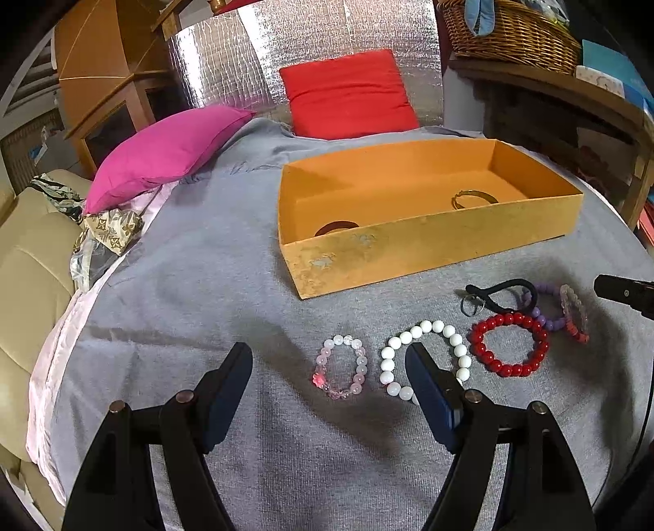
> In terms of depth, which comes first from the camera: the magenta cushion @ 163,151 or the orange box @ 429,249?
the orange box
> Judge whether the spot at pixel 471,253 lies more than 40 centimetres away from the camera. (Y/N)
N
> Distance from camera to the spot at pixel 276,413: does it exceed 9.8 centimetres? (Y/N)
Y
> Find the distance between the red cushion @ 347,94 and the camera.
63.1 centimetres
